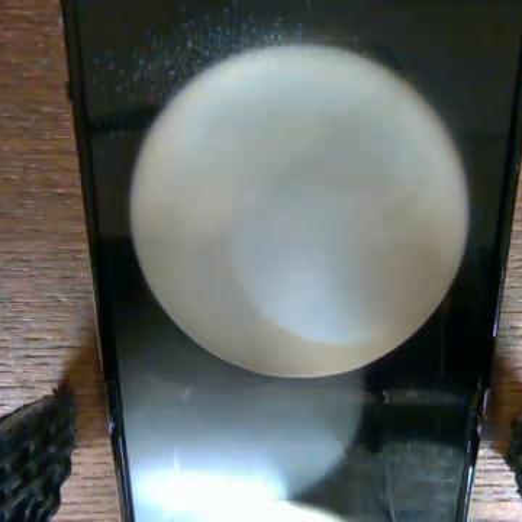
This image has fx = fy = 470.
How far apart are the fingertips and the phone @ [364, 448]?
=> It's 1.4 centimetres.
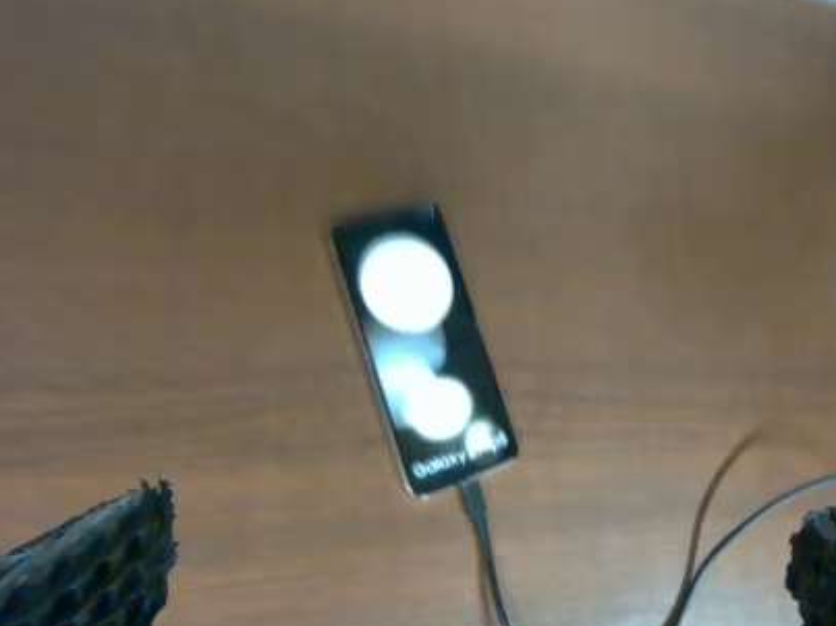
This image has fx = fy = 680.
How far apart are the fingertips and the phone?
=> It's 29.4 centimetres.
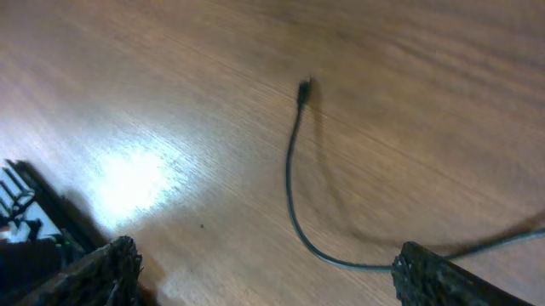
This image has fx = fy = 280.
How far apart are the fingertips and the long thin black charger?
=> It's 18.0 centimetres.
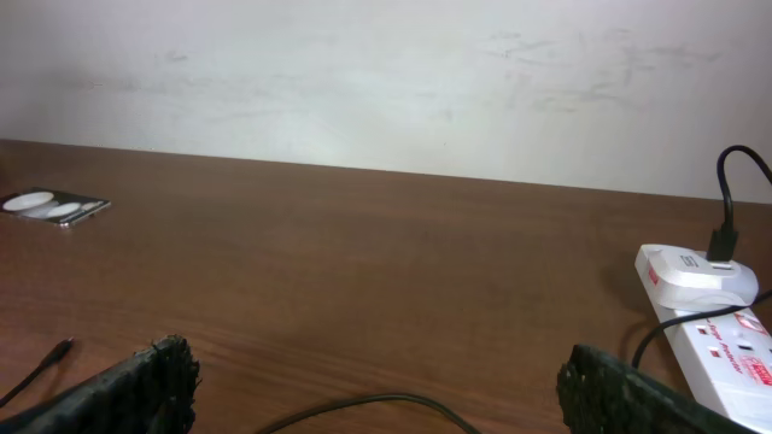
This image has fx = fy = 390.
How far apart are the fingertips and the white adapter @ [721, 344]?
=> It's 31.6 centimetres.
